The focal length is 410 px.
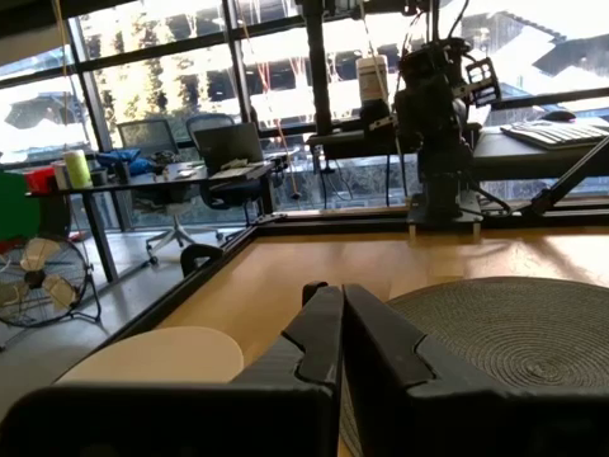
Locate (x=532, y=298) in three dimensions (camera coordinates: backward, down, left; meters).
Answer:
(-0.476, 0.081, -0.263)

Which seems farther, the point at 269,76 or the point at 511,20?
the point at 269,76

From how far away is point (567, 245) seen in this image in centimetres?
61.6

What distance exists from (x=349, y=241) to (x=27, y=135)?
12.660 ft

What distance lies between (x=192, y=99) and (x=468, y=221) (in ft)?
9.661

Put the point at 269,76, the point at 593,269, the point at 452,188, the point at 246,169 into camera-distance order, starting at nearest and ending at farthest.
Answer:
the point at 593,269, the point at 452,188, the point at 246,169, the point at 269,76

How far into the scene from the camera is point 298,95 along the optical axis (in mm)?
3036

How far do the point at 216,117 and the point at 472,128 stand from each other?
104.73 inches

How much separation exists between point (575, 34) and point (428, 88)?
269.1cm

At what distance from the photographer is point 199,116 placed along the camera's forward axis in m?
3.137

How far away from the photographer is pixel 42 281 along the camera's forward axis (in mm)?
2056

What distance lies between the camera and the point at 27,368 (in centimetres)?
177.2

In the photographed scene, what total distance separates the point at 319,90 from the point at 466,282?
756 mm

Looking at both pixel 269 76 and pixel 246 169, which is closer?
pixel 246 169

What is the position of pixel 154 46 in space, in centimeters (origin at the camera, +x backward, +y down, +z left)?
(-316.4, -141.3, 116.8)

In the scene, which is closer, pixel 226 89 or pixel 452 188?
pixel 452 188

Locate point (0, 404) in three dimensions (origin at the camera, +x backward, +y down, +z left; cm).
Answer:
(-156.5, 68.9, 119.2)

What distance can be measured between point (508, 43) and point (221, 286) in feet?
9.178

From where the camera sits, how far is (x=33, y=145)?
3.566 metres

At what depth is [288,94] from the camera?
3.052m

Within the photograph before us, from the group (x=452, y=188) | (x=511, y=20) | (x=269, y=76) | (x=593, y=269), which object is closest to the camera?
(x=593, y=269)

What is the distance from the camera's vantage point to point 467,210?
72.9 cm

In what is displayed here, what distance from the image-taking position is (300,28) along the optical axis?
290.7 centimetres
